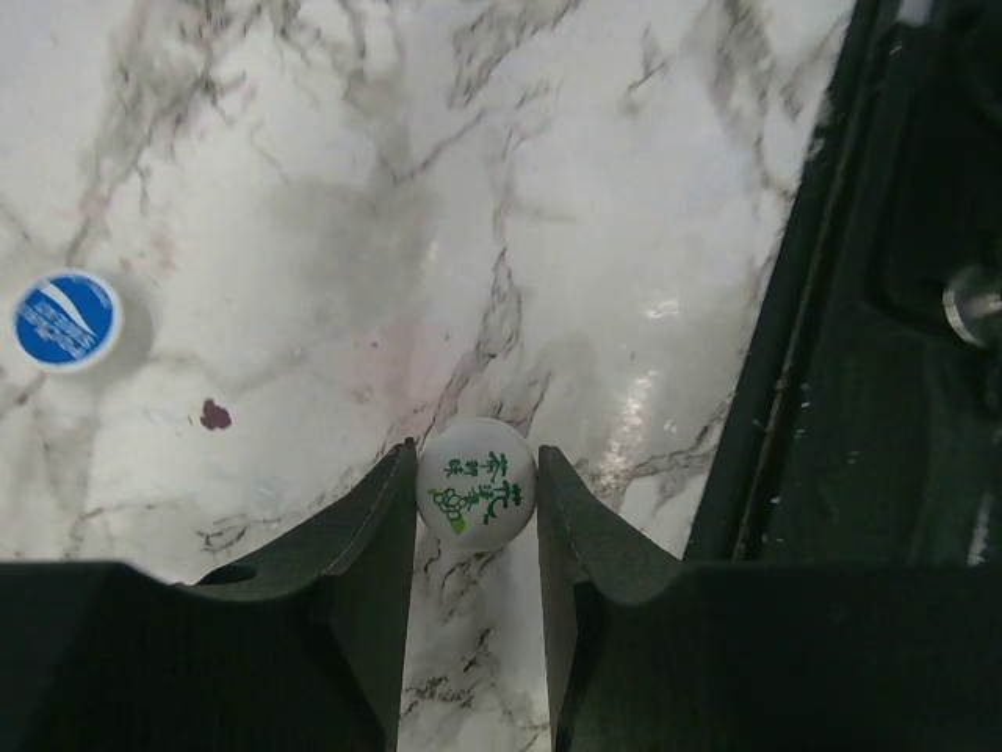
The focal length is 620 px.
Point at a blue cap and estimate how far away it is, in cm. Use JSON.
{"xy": [68, 320], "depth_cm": 16.0}
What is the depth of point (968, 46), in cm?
20.8
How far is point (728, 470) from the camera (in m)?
0.19
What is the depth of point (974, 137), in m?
0.21
